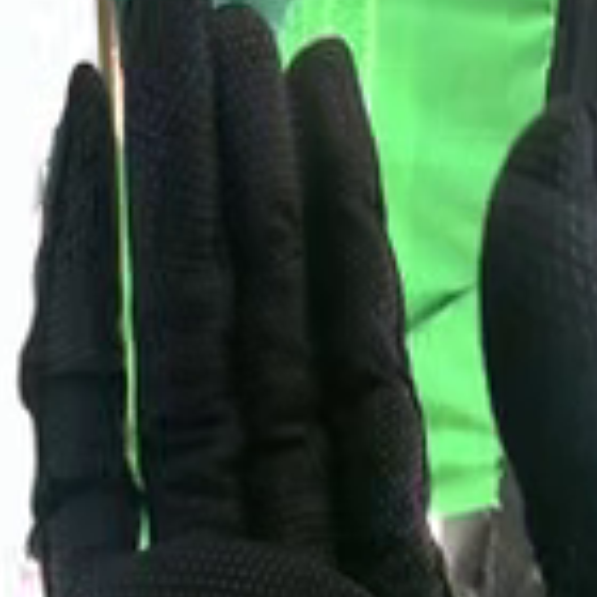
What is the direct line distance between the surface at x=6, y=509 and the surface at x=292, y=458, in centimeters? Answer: 19.6 cm
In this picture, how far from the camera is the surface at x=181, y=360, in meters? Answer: 0.088 m
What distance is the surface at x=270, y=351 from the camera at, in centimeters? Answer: 9.3 cm
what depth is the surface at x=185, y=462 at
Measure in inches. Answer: 3.5 in
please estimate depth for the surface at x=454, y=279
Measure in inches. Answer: 42.9 in
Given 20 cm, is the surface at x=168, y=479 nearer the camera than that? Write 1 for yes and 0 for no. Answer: 1
